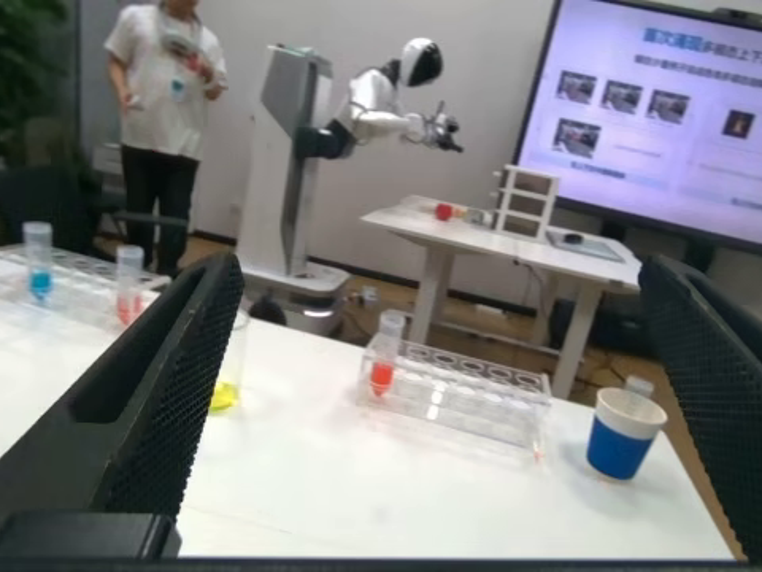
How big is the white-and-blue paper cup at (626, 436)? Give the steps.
Physical size ~ 10.3 cm
Edges: (619, 479), (634, 393)
Apparent size = sqrt((634 - 619)**2 + (479 - 393)**2) = 87 px
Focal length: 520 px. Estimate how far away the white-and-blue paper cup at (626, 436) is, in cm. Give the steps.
Distance from the camera = focal length * physical size / apparent size = 520 * 10.3 / 87 = 61.6 cm
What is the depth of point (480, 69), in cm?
318.5
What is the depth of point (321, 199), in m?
3.685
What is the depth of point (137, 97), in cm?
237.9
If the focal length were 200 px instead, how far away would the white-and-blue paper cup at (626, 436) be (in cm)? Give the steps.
Distance from the camera = focal length * physical size / apparent size = 200 * 10.3 / 87 = 23.7 cm
